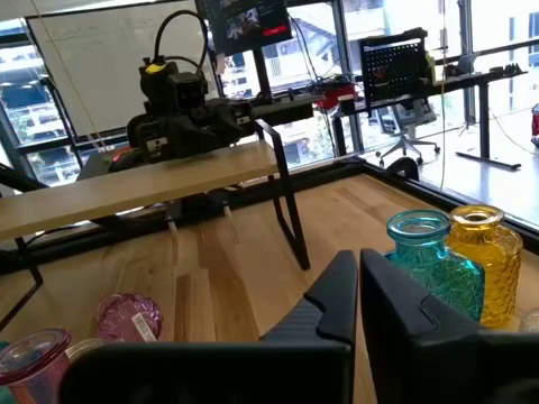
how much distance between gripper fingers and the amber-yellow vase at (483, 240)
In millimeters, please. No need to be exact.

234 millimetres

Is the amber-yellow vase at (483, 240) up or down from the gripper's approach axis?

down

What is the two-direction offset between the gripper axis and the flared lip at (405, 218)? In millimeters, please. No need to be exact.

53 millimetres to the right, 51 millimetres down

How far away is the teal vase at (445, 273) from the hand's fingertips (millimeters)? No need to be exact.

169 millimetres

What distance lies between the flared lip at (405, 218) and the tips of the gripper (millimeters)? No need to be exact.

173 millimetres

